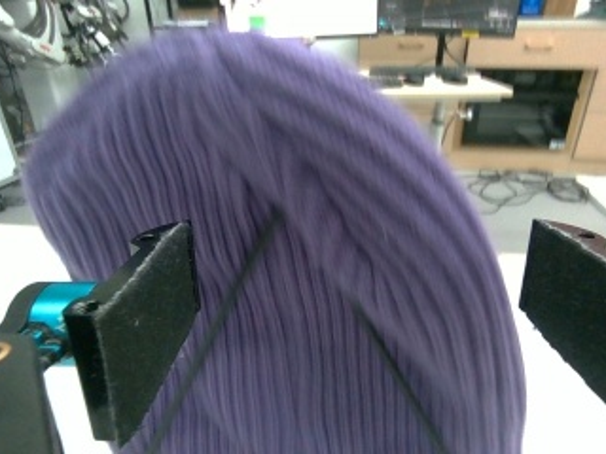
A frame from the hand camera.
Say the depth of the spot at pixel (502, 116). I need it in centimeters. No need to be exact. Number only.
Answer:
240
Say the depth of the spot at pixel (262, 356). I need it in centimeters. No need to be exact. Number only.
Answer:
15
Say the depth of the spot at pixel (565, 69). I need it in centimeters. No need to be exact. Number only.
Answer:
216
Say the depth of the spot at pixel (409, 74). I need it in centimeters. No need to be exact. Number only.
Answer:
160
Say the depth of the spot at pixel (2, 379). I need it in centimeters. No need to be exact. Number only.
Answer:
5
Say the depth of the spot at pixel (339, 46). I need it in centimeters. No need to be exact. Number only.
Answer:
237
